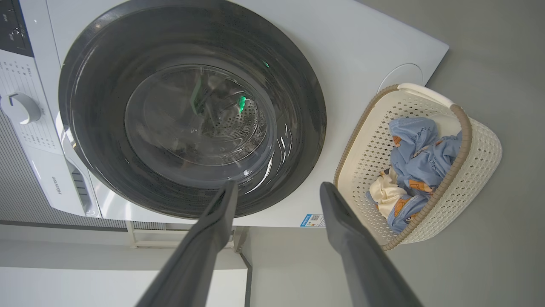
1. Tell me the depth offset from the surface at <480, 82> to the surface at <38, 251>.
Roughly 71 centimetres.
2. Distance of the surface at <474, 226> from the lens?
34 centimetres, roughly.
3. Which is at less depth: the surface at <342, 84> or the surface at <149, 69>?
Going with the surface at <149, 69>.
4. Need depth of the surface at <321, 282> from the camera.
Approximately 74 centimetres.
